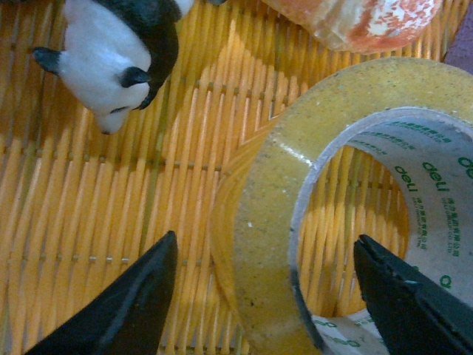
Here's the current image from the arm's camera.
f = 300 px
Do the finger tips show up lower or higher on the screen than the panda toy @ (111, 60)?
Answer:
lower
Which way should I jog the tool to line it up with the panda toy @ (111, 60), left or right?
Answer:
left
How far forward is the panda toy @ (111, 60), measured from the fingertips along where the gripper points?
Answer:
9 millimetres
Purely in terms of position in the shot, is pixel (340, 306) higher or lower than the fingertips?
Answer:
lower
